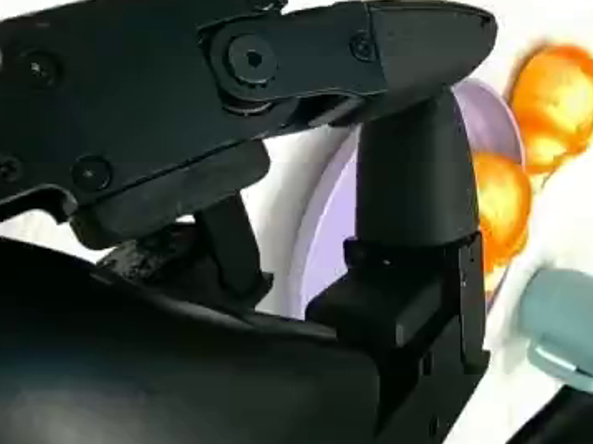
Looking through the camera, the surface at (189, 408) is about 2.5 inches away.
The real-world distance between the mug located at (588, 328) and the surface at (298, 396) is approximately 17.9 inches.
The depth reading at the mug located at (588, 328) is 18.3 inches.
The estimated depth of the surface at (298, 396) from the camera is 2.8 inches.
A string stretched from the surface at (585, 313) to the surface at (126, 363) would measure 18.8 inches.
